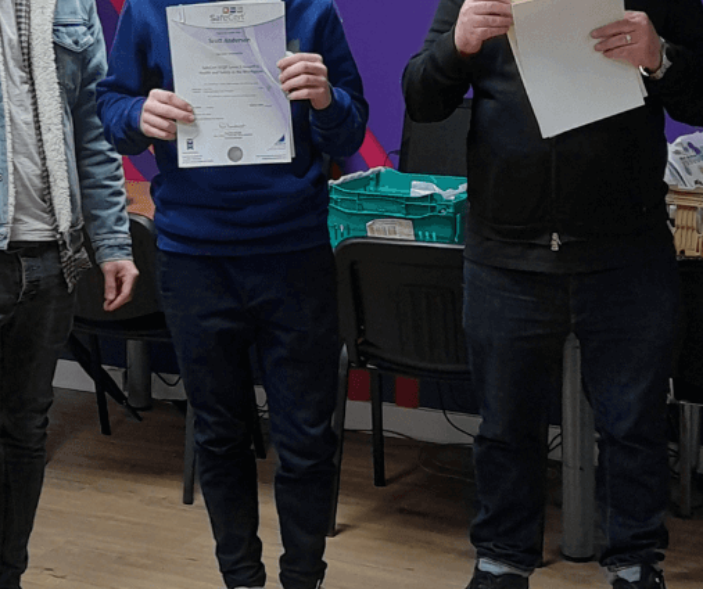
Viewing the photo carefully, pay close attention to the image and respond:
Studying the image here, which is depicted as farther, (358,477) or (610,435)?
(358,477)

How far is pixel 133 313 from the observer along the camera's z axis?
12.6ft

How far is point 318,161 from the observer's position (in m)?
2.67

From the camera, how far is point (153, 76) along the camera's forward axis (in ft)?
8.60

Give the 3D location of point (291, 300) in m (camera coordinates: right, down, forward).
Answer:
(-0.11, 0.01, 2.65)

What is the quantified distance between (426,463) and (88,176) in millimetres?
1780

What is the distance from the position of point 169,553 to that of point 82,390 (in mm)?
1482

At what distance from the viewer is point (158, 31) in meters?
2.57

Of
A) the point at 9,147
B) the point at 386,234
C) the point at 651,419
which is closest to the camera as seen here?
the point at 9,147

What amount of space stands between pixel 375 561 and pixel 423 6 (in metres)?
1.70

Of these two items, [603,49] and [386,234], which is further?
[386,234]

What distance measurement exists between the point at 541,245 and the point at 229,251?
64cm

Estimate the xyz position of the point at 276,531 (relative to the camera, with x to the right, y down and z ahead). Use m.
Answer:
(-0.19, 0.61, 3.56)

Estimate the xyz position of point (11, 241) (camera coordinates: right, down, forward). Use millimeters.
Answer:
(-613, -95, 2464)

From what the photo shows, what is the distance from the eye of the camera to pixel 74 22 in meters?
2.56

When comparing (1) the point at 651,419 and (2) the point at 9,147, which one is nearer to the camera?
(2) the point at 9,147

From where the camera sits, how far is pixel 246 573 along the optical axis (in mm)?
2891

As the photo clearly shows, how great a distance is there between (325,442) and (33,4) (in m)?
1.03

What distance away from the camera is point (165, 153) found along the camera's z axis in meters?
2.63

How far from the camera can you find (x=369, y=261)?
3.39m

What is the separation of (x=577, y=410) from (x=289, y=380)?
0.91m

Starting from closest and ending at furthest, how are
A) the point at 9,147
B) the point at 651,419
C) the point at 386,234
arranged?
the point at 9,147
the point at 651,419
the point at 386,234

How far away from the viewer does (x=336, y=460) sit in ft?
10.2
